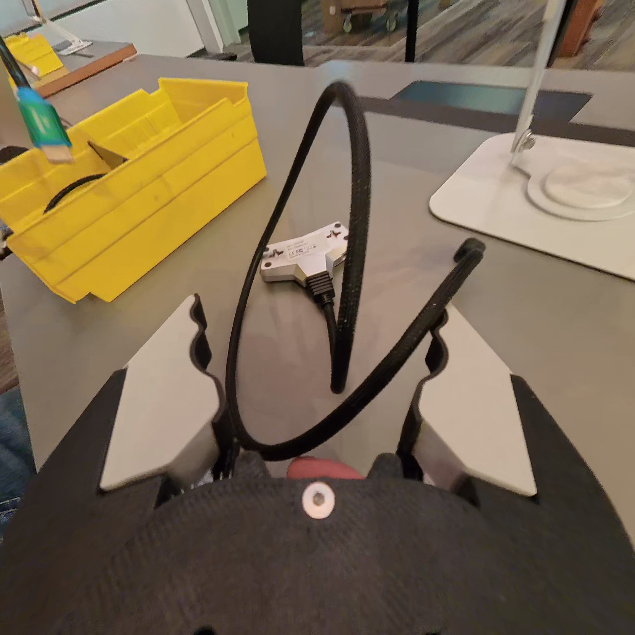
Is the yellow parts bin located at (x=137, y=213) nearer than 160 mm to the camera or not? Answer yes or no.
no

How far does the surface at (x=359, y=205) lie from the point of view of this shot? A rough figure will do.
96 mm

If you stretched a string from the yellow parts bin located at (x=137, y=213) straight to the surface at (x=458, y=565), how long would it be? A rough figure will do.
348 mm

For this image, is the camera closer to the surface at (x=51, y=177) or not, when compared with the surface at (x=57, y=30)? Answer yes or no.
yes

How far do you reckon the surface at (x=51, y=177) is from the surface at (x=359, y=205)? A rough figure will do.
476 mm

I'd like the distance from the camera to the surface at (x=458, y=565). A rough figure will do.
42 mm

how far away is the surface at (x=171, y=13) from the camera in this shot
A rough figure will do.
3586 mm

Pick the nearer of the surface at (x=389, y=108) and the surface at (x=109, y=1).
the surface at (x=389, y=108)

